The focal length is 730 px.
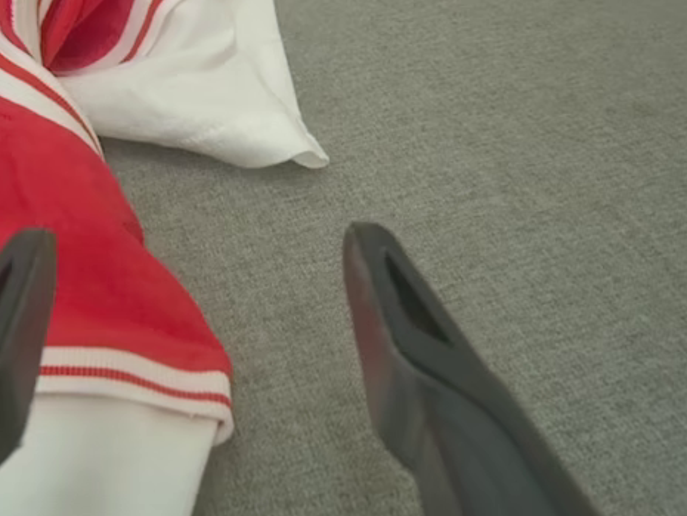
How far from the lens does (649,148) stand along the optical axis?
0.234 m

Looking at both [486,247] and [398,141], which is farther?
[398,141]

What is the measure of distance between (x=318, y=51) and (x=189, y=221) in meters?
0.112

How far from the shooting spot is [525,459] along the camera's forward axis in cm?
7.4

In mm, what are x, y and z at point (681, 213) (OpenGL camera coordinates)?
(91, 12, -212)

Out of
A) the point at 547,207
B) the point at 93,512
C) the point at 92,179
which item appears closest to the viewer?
the point at 93,512

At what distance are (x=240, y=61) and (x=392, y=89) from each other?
0.058m

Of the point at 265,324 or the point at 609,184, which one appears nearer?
the point at 265,324

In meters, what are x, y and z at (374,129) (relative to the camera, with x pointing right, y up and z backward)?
(0.010, 0.042, -0.241)

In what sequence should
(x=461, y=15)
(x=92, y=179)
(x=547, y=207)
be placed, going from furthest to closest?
1. (x=461, y=15)
2. (x=547, y=207)
3. (x=92, y=179)

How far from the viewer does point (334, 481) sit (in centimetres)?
15.1

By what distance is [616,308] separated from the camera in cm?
18.6

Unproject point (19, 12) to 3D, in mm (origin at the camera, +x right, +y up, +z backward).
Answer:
(-98, 75, -207)

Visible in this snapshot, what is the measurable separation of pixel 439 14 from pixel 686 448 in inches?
8.25

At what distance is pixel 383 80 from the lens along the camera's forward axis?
0.265 meters

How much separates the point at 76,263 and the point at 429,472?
103 millimetres

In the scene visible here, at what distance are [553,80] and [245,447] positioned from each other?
0.581ft

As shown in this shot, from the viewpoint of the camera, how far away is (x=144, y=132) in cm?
21.9

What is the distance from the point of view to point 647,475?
0.508ft

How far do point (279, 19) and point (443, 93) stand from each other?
3.67 inches

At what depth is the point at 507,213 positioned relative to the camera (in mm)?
211

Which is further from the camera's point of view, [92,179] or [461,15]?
[461,15]

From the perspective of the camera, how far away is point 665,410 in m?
0.166
